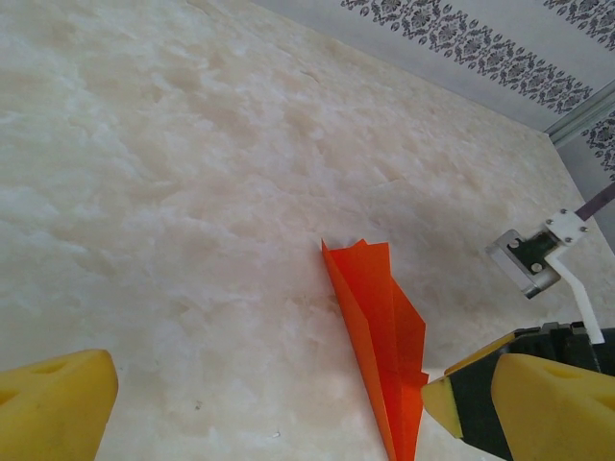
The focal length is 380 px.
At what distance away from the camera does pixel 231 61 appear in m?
0.431

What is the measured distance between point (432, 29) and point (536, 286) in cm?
53.5

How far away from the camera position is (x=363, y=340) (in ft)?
1.009

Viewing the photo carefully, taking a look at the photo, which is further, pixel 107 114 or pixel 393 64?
pixel 393 64

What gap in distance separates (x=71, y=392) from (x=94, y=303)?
189 millimetres

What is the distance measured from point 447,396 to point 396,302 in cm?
13.0

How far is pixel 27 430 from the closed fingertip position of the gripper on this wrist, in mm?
56

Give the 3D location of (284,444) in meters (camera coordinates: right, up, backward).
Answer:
(-0.011, -0.144, -0.257)

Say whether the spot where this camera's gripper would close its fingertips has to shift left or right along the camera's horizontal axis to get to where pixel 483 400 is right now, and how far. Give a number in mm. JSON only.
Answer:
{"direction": "right", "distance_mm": 98}

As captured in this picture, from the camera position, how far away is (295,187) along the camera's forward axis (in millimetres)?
381

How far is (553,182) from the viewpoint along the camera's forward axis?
0.694 meters

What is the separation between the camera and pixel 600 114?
768mm

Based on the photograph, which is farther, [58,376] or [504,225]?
[504,225]

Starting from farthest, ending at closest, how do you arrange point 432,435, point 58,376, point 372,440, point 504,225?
point 504,225, point 432,435, point 372,440, point 58,376

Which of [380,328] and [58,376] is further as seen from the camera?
[380,328]

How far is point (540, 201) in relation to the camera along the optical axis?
0.628 m

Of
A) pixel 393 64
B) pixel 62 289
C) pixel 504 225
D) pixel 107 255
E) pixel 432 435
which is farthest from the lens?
pixel 393 64

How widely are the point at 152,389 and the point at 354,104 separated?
417 millimetres

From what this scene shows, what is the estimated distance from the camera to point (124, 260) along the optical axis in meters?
0.268

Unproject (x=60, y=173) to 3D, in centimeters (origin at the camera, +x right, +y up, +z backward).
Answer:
(-17.8, 4.5, -27.7)

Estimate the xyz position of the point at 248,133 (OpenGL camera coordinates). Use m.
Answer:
(-0.054, 0.103, -0.388)

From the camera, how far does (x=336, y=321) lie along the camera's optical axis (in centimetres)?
32.5

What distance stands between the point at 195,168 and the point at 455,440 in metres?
0.326

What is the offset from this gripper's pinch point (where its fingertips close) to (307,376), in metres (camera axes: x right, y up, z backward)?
(0.004, -0.075, -0.195)

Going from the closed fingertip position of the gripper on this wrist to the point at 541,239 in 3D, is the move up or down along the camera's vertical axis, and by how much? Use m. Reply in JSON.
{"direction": "up", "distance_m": 0.031}

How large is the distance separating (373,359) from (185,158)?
9.20 inches

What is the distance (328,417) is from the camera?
280 millimetres
